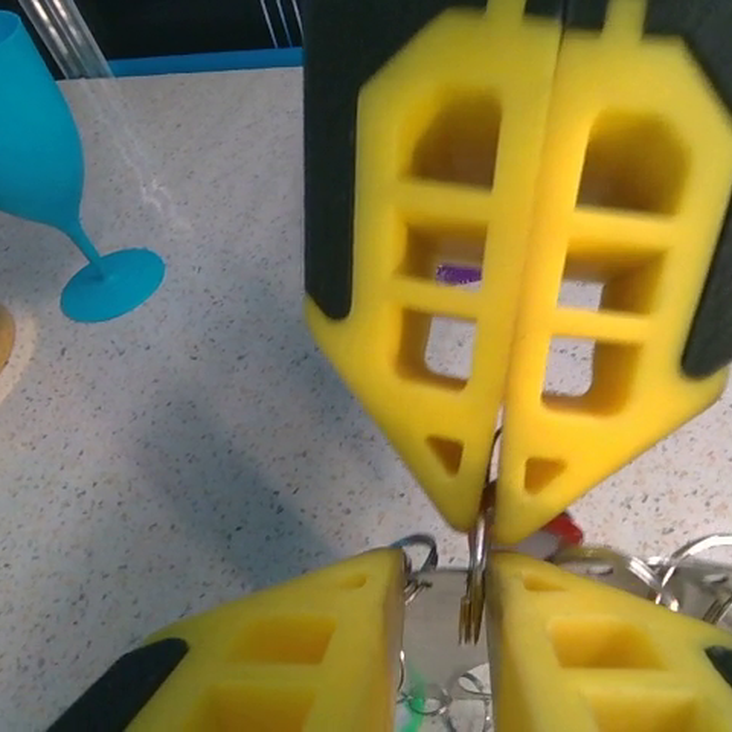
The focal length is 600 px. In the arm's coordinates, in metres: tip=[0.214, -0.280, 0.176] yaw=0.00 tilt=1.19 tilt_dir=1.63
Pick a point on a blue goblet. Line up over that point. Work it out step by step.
Blue goblet: at (14, 141)
Going straight down, the gripper lands at: (444, 583)
Gap right in the picture ~ -0.231 m
Gap up in the picture ~ 0.249 m
Picture right, in the arm's axes = (cos(yaw), sin(yaw)) = (cos(0.00), sin(0.00)) = (1.000, 0.000)
Picture up, in the arm's axes = (-sin(yaw), cos(yaw)) = (0.000, 1.000)
Move = gap right * picture right + gap up * picture up = -0.231 * (1.000, 0.000) + 0.249 * (0.000, 1.000) = (-0.231, 0.249) m
Target = tip + move = (0.214, -0.280) + (-0.231, 0.249) = (-0.017, -0.031) m
Distance to move = sqrt((-0.231)**2 + 0.249**2) = 0.340 m
Already lined up (within 0.02 m)? 0.340 >= 0.02, so no
